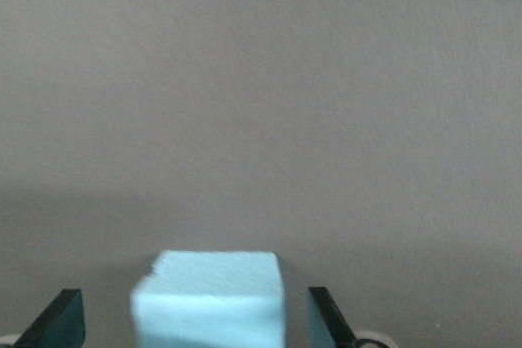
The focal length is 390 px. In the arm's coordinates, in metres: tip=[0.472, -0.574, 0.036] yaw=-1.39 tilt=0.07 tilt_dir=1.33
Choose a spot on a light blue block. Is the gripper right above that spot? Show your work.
Light blue block: pixel (210, 324)
Going straight down, the gripper lands at: (196, 313)
Error right in the picture ≈ 0.007 m
Error up in the picture ≈ -0.001 m
Picture right, in the arm's axes = (cos(yaw), sin(yaw)) = (cos(-1.39), sin(-1.39)) = (0.180, -0.984)
Picture up, in the arm's axes = (-sin(yaw), cos(yaw)) = (0.984, 0.180)
Move = error right * picture right + error up * picture up = 0.007 * (0.180, -0.984) + (-0.001) * (0.984, 0.180) = (0.000, -0.007) m
Target = tip + move = (0.472, -0.574) + (0.000, -0.007) = (0.472, -0.581) m
Length of the move = sqrt(0.000^2 + (-0.007)^2) = 0.007 m
Lined up (within 0.02 m)? 0.007 < 0.02, so yes
